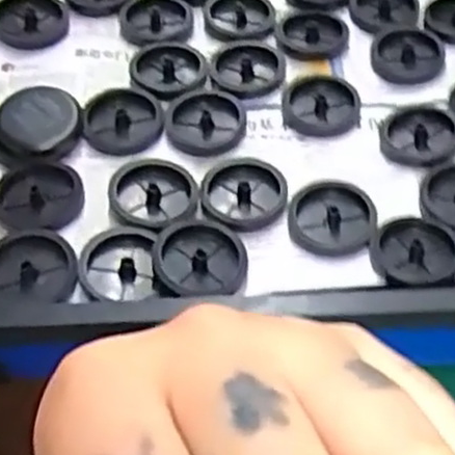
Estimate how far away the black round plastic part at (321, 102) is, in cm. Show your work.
Opposite edges: (281, 105), (361, 105)
Actual size ≈ 5.6 cm
Apparent size = 361 − 281 = 80 px
Focal length ≈ 790 px
Depth = focal length × actual size / apparent size = 790 × 5.6 / 80 = 55.3 cm
